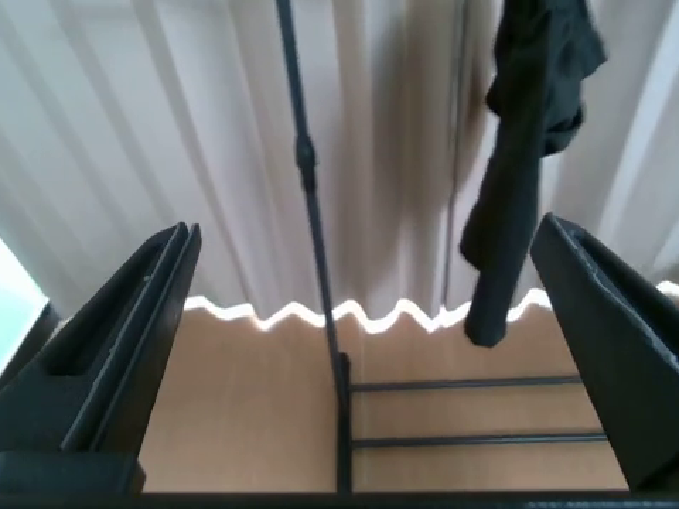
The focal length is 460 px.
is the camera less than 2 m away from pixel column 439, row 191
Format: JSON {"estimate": true}
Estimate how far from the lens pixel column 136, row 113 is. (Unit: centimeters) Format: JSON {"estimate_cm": 112.4}
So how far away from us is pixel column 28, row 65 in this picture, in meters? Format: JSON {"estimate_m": 1.051}
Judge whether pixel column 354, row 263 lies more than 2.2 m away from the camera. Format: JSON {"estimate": false}
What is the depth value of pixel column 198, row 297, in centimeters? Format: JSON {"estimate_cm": 159.3}
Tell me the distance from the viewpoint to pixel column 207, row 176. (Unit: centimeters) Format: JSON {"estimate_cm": 123.2}
